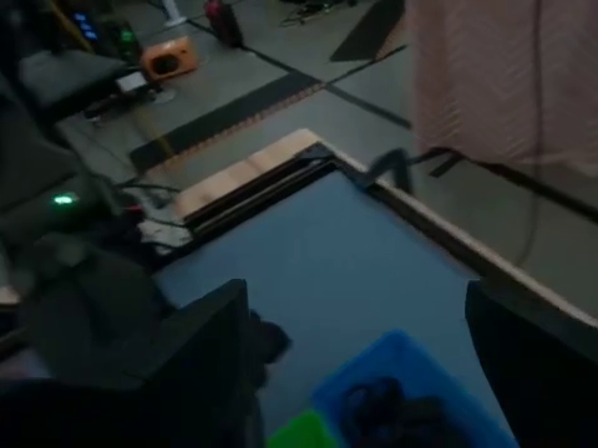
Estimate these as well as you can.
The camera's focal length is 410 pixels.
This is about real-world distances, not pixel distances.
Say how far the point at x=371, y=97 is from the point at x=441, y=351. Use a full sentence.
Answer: The actual distance between the point at x=371, y=97 and the point at x=441, y=351 is close to 252.1 cm.
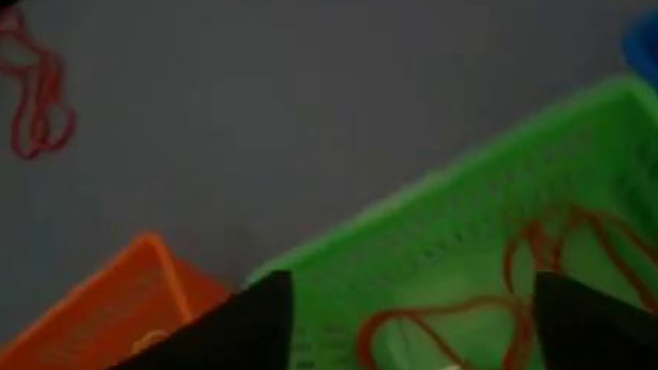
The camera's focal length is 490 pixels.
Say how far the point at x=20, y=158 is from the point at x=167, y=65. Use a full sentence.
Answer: The actual distance between the point at x=20, y=158 and the point at x=167, y=65 is close to 13.4 cm.
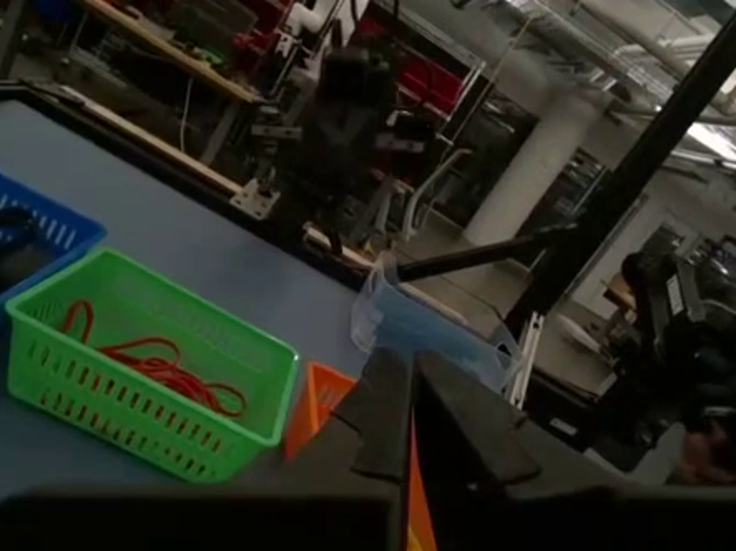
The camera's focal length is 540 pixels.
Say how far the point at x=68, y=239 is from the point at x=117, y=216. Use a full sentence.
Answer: The actual distance between the point at x=68, y=239 and the point at x=117, y=216 is close to 17.5 cm.
